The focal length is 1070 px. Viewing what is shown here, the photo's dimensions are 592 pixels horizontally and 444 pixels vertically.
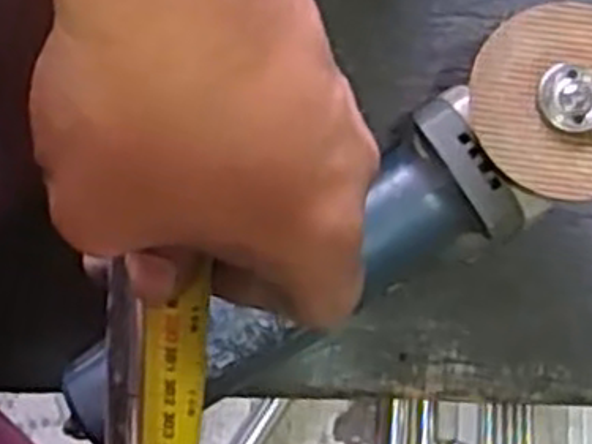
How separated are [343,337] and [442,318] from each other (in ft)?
0.164

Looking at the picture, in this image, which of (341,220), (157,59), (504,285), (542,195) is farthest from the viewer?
(504,285)

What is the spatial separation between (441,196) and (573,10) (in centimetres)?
9.9

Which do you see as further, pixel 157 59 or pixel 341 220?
pixel 341 220

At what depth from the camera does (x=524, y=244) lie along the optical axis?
54.4cm

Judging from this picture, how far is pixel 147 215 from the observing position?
267 millimetres

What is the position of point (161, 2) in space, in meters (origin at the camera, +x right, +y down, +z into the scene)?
(-0.031, -0.050, 0.241)

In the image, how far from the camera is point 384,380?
1.750ft

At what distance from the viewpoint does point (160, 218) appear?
26.7 centimetres

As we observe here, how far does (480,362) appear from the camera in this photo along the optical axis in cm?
53.6

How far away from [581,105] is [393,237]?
3.93 inches

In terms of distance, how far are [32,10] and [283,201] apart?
186mm

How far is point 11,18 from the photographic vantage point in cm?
40.5

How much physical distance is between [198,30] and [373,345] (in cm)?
30.9

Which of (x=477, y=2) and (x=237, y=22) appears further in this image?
(x=477, y=2)

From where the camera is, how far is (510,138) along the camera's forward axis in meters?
0.461

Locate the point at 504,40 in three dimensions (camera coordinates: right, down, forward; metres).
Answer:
(0.090, -0.079, 0.467)

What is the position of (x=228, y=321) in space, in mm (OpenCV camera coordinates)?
(-30, 43, 467)

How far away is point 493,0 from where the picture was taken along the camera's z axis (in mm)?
564

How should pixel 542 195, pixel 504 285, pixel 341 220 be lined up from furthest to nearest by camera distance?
pixel 504 285 > pixel 542 195 > pixel 341 220

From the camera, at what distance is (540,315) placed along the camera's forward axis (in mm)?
538

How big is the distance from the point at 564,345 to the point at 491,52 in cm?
15.9

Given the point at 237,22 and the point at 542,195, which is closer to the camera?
the point at 237,22
